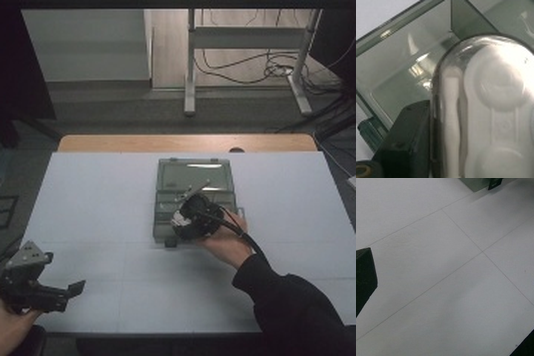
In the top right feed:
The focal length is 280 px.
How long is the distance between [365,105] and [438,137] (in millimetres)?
43

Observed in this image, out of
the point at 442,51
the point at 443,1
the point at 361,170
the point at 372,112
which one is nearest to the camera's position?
the point at 361,170

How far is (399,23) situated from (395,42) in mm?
11

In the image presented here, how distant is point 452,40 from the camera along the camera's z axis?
0.169m

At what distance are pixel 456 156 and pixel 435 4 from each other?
0.086 m

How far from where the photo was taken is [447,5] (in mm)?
146

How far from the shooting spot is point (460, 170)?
0.249ft

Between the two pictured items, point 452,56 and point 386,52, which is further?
point 386,52

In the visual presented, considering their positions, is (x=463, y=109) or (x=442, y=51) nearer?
(x=463, y=109)

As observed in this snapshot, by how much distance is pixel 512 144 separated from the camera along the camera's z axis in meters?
0.076

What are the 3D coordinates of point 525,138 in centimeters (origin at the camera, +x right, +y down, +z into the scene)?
(2.2, 1.4, 7.6)

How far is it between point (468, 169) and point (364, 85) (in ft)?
0.306

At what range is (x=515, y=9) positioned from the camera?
17.9cm

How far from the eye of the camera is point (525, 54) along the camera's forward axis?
0.080 meters

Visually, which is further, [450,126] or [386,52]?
[386,52]

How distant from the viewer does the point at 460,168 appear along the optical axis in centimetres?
7.6

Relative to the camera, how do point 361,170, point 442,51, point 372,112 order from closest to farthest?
1. point 361,170
2. point 372,112
3. point 442,51

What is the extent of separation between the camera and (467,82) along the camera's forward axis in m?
0.080

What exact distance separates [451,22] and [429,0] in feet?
0.097

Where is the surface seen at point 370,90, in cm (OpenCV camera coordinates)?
(-4.0, 0.1, 15.9)

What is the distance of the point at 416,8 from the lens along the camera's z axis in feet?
0.435

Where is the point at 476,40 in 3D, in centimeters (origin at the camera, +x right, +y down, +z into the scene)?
(0.9, -1.4, 8.3)
